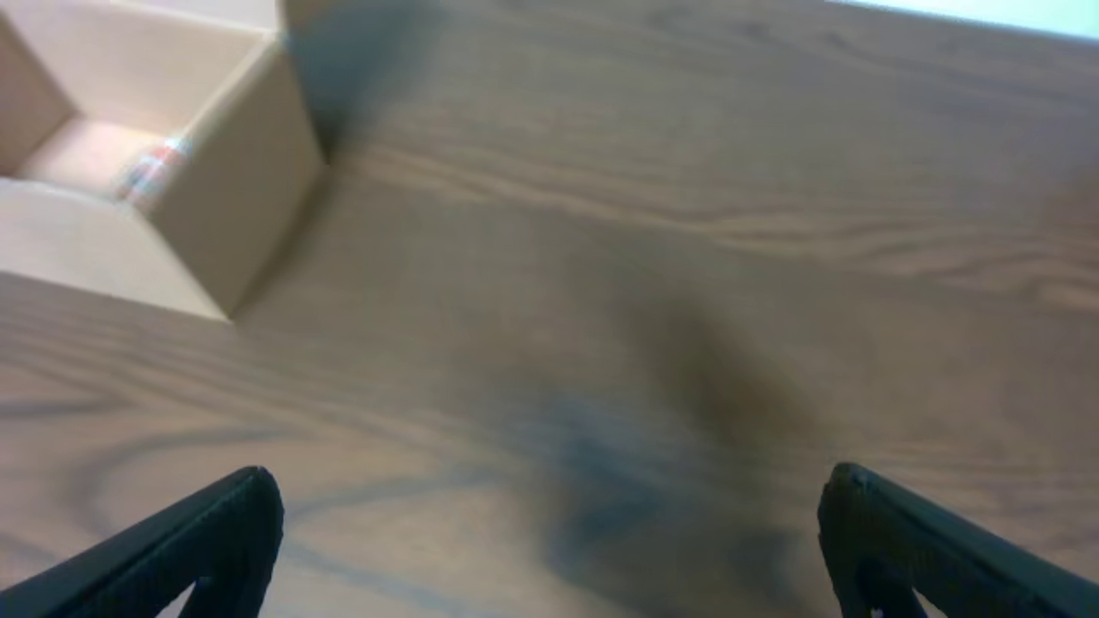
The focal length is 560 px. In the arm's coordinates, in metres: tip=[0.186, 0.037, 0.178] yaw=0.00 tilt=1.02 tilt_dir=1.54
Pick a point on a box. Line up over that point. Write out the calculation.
Box: pixel (162, 163)
Where the gripper would land: (520, 617)
Error right in the image ≈ -0.165 m
Error up in the image ≈ 0.161 m
Image right, in the arm's axes = (cos(yaw), sin(yaw)) = (cos(0.00), sin(0.00)) = (1.000, 0.000)
Image up, in the arm's axes = (-sin(yaw), cos(yaw)) = (0.000, 1.000)
Move = error right × image right + error up × image up = -0.165 × (1.000, 0.000) + 0.161 × (0.000, 1.000) = (-0.165, 0.161) m
Goal = tip + move = (0.186, 0.037) + (-0.165, 0.161) = (0.021, 0.198) m
Length of the move = √((-0.165)² + 0.161²) = 0.231 m
Lined up already (within 0.02 m)? 0.231 ≥ 0.02, so no
